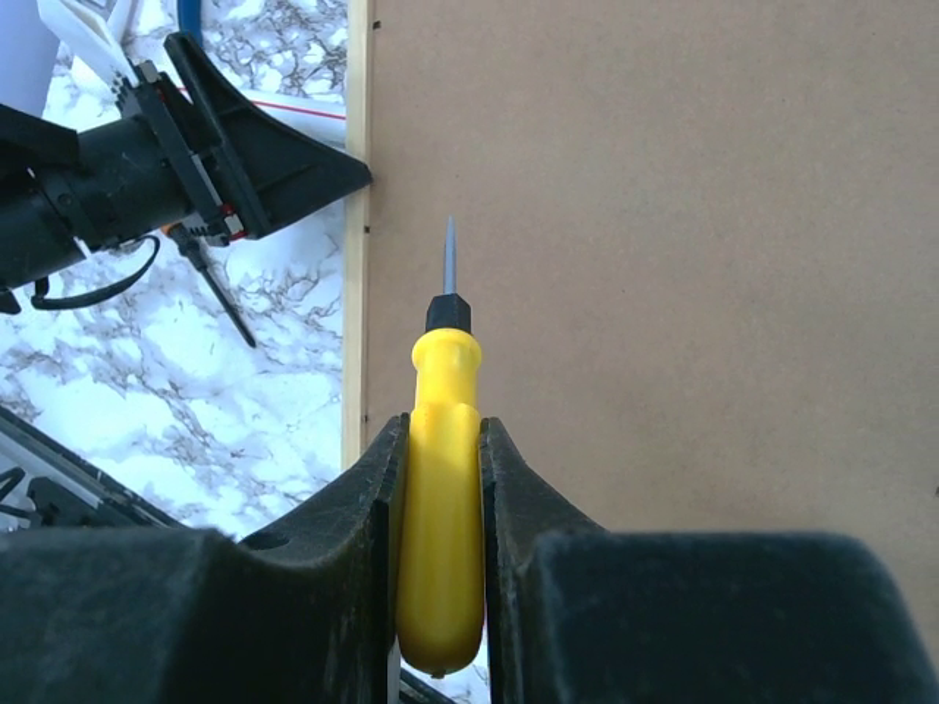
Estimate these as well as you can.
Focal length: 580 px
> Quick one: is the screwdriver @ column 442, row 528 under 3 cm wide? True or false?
True.
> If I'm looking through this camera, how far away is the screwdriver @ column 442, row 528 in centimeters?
10.7
